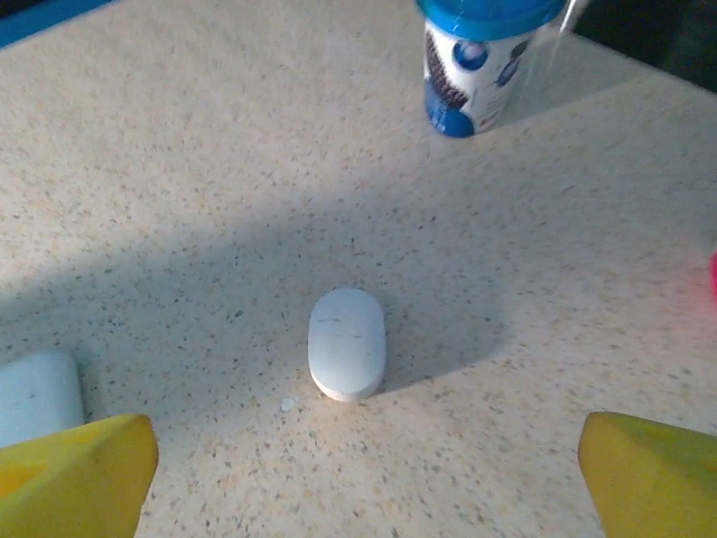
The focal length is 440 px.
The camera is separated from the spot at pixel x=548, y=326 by 256 mm.
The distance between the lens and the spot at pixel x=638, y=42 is 386 mm.
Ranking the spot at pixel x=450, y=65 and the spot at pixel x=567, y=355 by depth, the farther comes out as the spot at pixel x=450, y=65.
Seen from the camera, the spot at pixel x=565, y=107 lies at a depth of 361 mm.
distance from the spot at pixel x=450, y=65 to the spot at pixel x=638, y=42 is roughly 224 mm
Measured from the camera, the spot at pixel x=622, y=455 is 79 mm away.
